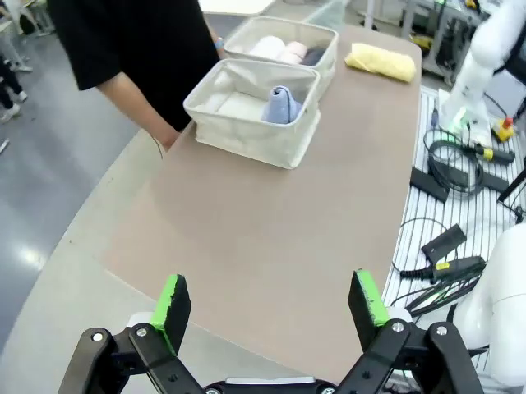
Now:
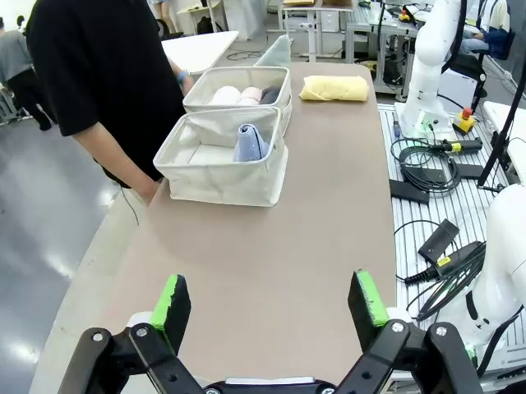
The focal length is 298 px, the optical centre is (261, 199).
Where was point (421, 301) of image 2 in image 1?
[409, 299]
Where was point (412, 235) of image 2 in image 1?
[420, 231]
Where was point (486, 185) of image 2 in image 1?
[506, 201]
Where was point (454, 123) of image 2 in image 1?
[493, 128]
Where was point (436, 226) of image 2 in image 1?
[444, 229]
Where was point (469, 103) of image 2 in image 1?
[515, 110]
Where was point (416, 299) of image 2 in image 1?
[406, 295]
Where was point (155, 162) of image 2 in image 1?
[185, 105]
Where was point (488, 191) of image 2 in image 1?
[506, 209]
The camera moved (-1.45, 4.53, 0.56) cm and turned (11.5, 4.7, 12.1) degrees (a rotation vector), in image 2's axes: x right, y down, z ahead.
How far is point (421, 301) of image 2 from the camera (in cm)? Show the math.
Same point in image 1: (409, 299)
Lens distortion: too large to triangulate
Depth by eye ≈ 62.1 cm
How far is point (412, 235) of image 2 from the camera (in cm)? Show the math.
Same point in image 1: (420, 231)
Lens distortion: too large to triangulate
Depth by eye ≈ 75.1 cm
